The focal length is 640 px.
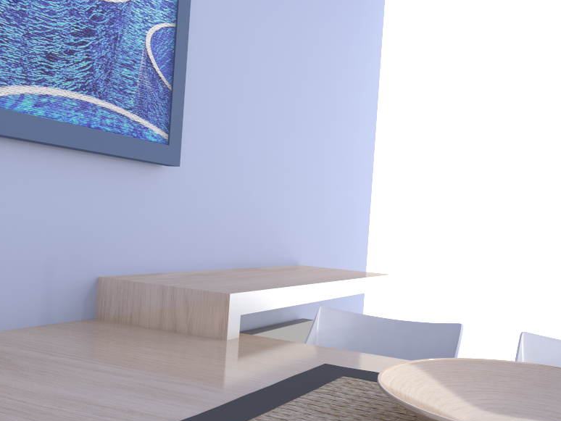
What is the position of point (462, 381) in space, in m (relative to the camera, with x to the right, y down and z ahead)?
(0.33, 0.31, 1.13)

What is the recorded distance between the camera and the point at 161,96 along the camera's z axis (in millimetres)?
2009

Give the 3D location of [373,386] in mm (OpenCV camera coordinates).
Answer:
(186, 353, 1270)

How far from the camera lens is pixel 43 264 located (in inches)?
68.1

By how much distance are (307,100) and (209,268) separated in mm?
1043

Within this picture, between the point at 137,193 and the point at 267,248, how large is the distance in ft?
2.80

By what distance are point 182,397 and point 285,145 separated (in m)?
1.85

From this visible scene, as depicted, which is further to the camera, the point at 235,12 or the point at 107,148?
the point at 235,12

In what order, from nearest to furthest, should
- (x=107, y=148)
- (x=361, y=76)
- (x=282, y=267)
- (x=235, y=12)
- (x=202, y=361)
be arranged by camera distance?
(x=202, y=361) < (x=107, y=148) < (x=235, y=12) < (x=282, y=267) < (x=361, y=76)

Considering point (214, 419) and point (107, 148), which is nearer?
point (214, 419)

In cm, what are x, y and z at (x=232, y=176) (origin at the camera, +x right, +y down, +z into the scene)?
(-19, -13, 250)

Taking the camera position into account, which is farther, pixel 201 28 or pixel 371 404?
pixel 201 28

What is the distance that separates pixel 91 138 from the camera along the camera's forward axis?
1761mm

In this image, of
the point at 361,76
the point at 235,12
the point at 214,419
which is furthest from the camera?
the point at 361,76

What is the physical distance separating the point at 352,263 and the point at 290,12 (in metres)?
1.45

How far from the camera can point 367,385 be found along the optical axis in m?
1.28

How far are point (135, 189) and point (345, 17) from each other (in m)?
1.80

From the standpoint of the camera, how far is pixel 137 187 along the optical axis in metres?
2.03

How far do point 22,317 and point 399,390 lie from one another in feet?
3.57

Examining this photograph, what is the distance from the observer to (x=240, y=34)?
2.50 m

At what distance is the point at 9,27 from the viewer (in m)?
1.53

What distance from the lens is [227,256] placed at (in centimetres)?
250

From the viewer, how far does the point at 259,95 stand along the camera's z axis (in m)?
2.64
